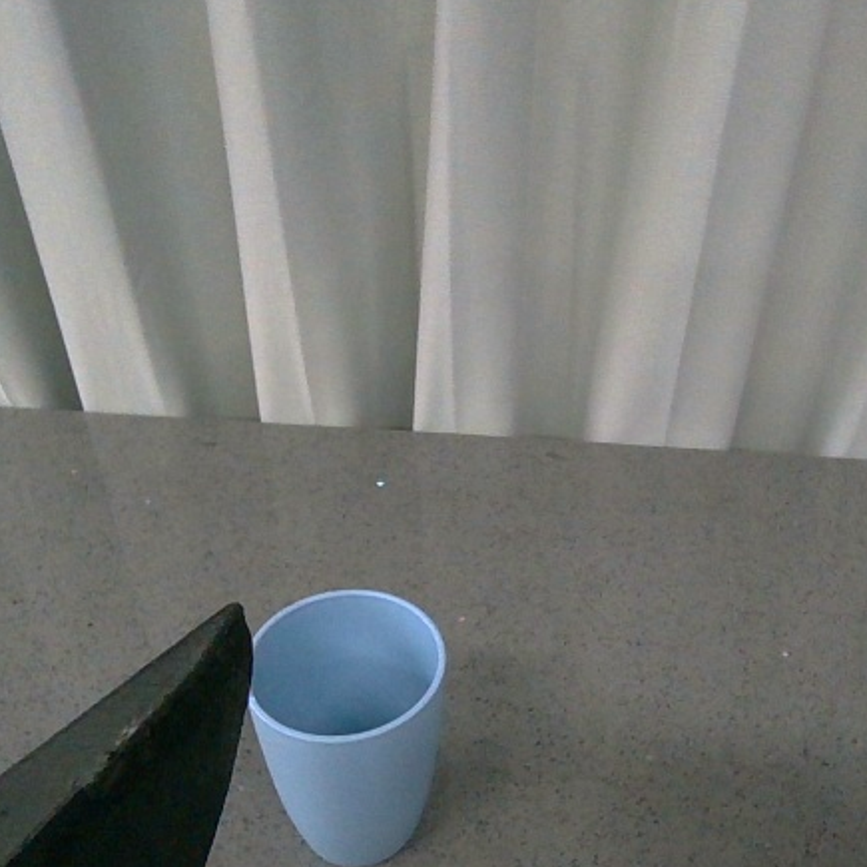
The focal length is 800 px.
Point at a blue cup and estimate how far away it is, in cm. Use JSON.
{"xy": [349, 660], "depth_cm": 35.8}
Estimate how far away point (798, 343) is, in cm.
63.1
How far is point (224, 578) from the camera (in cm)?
50.6
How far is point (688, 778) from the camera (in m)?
0.389
